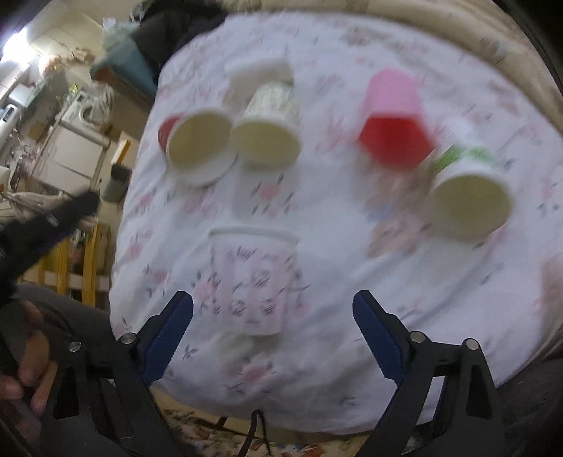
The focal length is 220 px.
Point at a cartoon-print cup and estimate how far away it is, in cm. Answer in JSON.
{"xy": [253, 261], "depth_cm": 13.8}
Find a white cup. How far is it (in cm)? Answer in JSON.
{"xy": [456, 214], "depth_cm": 11.6}
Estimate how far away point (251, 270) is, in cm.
13.7
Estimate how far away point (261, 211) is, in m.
0.216
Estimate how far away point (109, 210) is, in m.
1.399
